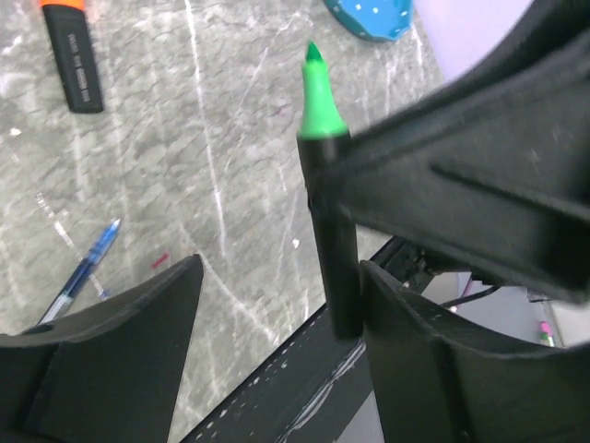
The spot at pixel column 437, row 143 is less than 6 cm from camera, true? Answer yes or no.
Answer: no
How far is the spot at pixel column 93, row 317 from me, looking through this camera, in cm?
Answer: approx. 8.5 cm
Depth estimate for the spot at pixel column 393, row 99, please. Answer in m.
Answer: approx. 0.507 m
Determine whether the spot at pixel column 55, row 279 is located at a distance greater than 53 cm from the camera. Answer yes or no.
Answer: no
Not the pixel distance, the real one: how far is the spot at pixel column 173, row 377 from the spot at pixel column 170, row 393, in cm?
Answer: approx. 0.5 cm
